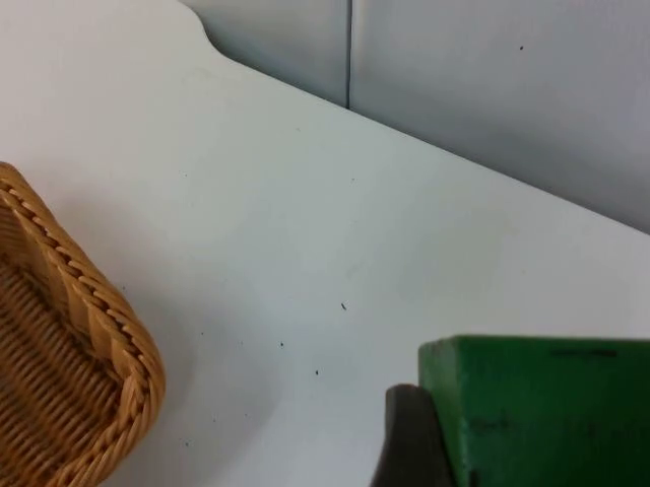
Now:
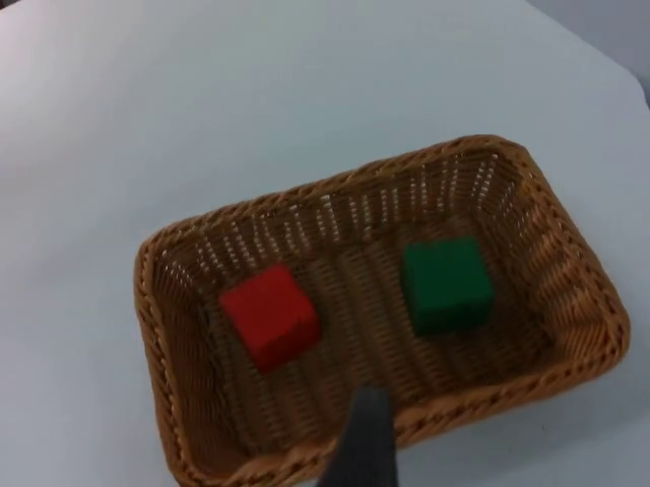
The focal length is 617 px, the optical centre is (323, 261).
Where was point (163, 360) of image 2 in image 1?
out of view
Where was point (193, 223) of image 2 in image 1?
out of view
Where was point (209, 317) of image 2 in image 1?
out of view
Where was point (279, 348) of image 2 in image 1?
out of view
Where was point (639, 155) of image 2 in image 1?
[208, 112]
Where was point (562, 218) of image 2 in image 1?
[64, 248]
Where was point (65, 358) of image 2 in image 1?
out of view
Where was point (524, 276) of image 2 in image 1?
[78, 320]
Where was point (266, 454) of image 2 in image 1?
out of view
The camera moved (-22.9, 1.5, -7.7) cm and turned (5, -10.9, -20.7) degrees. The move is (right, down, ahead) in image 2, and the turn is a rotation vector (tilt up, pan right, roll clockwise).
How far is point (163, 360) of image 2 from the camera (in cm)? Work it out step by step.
In image 1: out of view, so can't triangulate
Depth by eye ~ 39.0 cm
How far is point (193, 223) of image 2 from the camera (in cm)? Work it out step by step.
In image 1: out of view, so can't triangulate
Depth by eye ~ 43.9 cm
